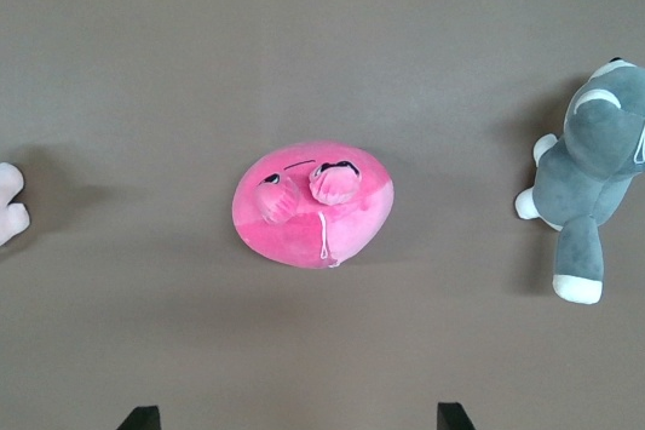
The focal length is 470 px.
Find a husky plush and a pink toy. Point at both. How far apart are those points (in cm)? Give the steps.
Husky plush: at (627, 119), depth ≈ 45.8 cm
Pink toy: at (312, 202), depth ≈ 47.9 cm
Offset across the image ≈ 32.2 cm
Depth offset = 47.9 - 45.8 = 2.1 cm
Straight-line distance = √(offset across the image² + depth offset²) = √(32.2² + 2.1²) = 32.3 cm
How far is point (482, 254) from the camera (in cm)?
63.9
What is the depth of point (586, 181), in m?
0.521
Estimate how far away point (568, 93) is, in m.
0.598
